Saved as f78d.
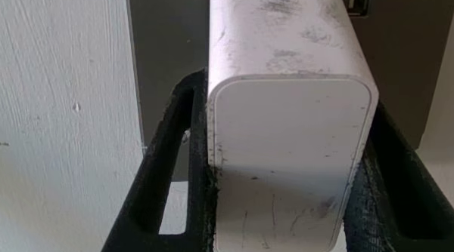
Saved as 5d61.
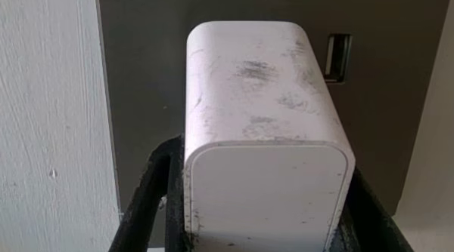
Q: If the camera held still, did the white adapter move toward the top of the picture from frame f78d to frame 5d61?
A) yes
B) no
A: B)
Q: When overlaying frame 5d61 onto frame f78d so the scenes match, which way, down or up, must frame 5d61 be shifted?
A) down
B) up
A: B)
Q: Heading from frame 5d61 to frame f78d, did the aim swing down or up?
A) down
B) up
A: A)
